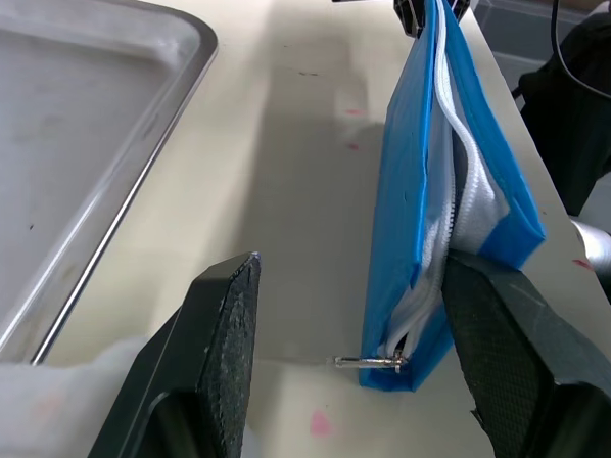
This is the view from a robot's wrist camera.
Taking pixel (150, 371) as the reference, pixel (588, 287) is farther away by 12.2 centimeters.
In this photo, of pixel (376, 208) and pixel (216, 48), the one closer to the camera is pixel (376, 208).
Taking pixel (246, 266) as the reference, pixel (370, 411) is farther away by 4.9 centimeters.
The distance between the camera and pixel (532, 386) comes out to 5.8 centimeters.
Taking depth into account, pixel (246, 266) and pixel (216, 48) are 20.5 centimeters apart.
